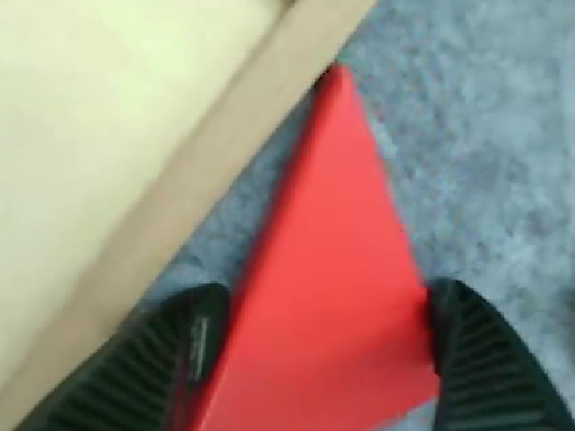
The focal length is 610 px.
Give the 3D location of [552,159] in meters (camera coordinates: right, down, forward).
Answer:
(0.048, -0.010, 0.110)

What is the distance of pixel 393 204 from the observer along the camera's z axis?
105 millimetres

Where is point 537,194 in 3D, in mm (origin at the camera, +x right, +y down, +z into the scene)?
(46, -4, 112)

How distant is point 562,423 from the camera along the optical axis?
0.281 feet

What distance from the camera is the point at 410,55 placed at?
0.336ft

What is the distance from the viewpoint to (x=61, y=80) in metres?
0.100

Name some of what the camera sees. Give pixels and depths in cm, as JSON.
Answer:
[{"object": "red triangle", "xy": [331, 288], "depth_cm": 10.8}]

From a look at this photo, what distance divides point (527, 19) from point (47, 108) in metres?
0.082

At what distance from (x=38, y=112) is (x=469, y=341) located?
0.082m

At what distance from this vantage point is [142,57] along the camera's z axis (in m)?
0.099

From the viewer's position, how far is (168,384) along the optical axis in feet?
0.308

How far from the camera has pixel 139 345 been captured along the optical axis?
98 millimetres

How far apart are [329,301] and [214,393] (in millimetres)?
27

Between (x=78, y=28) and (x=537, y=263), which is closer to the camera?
(x=78, y=28)

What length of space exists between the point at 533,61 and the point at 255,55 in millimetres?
48

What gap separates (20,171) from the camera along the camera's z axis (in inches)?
4.19
